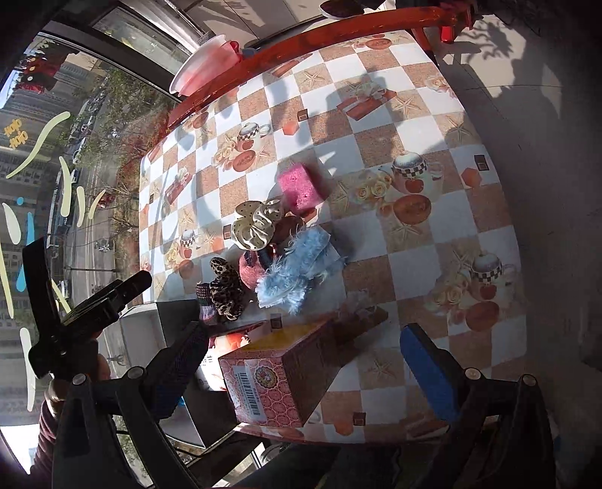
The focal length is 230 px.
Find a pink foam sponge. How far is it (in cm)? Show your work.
Pixel: (300, 192)
Opposite edges: (283, 197), (312, 182)
Span in the image = √((312 − 283)² + (197 − 182)²) = 33 px
Actual span ≈ 4.7 cm
Depth = focal length × actual span / span in the image = 230 × 4.7 / 33 = 32.8 cm
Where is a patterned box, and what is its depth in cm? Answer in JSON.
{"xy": [277, 379], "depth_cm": 18.0}
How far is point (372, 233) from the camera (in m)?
0.303
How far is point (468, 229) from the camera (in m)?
0.250
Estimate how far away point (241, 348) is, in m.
0.237
